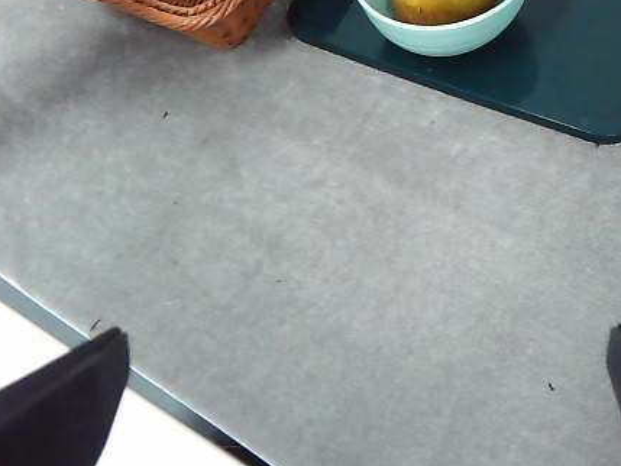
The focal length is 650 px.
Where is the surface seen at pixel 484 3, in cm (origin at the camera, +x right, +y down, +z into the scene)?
(11.3, -15.0, 41.0)

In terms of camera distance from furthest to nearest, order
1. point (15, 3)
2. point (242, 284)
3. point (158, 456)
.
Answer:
point (15, 3) → point (242, 284) → point (158, 456)

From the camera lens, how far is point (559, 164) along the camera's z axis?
38.4 centimetres

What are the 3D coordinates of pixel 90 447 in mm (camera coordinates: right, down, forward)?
(-36, 36, 115)

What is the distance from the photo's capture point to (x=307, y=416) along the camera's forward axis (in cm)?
36.5

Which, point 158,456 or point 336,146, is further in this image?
point 336,146

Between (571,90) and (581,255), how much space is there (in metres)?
0.11

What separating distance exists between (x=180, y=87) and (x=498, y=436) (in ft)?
1.07

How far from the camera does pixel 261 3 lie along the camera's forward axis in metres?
0.48

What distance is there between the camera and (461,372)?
0.35m

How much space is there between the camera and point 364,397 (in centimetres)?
36.0

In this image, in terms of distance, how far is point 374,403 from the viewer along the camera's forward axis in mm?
358

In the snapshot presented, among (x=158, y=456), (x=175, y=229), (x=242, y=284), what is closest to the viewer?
(x=158, y=456)

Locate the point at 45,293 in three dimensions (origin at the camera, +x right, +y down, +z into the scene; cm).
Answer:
(-17.0, 3.8, 44.5)

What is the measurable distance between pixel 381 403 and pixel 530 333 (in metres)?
0.09

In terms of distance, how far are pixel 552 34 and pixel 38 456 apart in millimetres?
412

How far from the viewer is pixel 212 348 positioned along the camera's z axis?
39.6 cm

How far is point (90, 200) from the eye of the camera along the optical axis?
46.8 centimetres

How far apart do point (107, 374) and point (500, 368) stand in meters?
0.27

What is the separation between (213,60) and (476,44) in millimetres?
201

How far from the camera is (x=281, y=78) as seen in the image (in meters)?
0.47

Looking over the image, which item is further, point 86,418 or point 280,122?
point 280,122

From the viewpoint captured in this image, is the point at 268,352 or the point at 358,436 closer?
the point at 358,436
